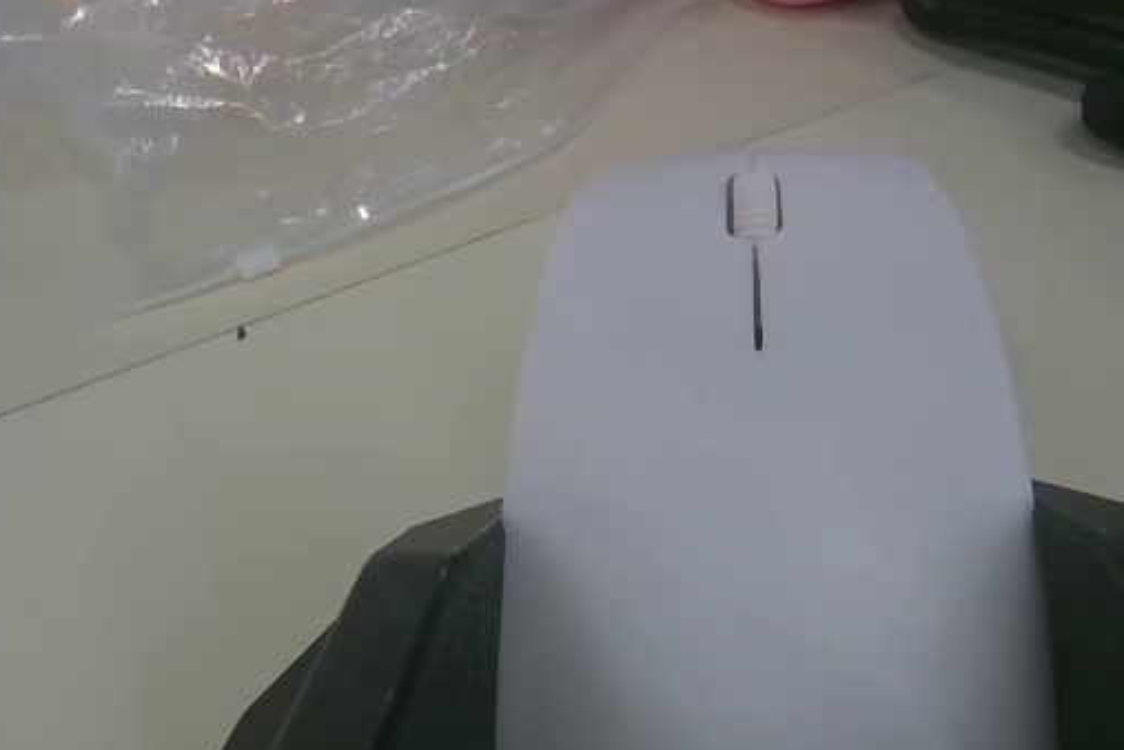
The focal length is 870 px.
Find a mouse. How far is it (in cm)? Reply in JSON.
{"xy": [777, 711], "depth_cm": 7.9}
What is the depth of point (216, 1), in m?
0.311
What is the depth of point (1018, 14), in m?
0.306
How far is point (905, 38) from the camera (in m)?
0.354
